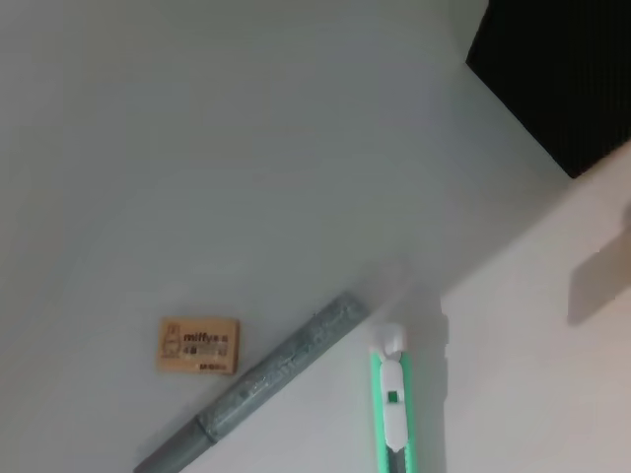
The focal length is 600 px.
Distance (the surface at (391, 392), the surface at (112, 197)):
14.9cm
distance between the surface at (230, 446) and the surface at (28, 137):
16.6cm
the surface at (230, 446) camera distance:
24.6cm
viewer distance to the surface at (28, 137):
27.6cm
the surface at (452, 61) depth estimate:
27.6cm
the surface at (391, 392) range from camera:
24.0cm
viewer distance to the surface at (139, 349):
25.6cm
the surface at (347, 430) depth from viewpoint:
24.6cm
